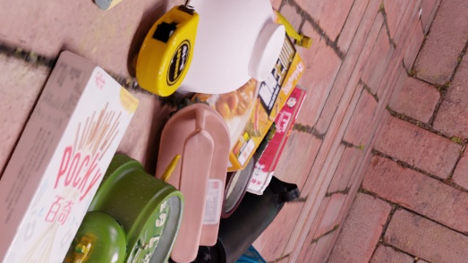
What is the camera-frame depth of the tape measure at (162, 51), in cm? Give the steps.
Opposite edges: (186, 5), (148, 92)
True size across the line of sight: about 6.8 cm
Size in the image = sqrt((186 - 148)^2 + (92 - 5)^2) = 95 px
Focal length: about 820 px
Distance = focal length * true size / size in the image = 820 * 6.8 / 95 = 58.7 cm
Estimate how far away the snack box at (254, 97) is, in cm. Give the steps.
Opposite edges: (276, 11), (230, 171)
True size across the line of sight: about 15.6 cm
Size in the image = sqrt((276 - 230)^2 + (171 - 11)^2) = 166 px
Distance = focal length * true size / size in the image = 820 * 15.6 / 166 = 77.1 cm
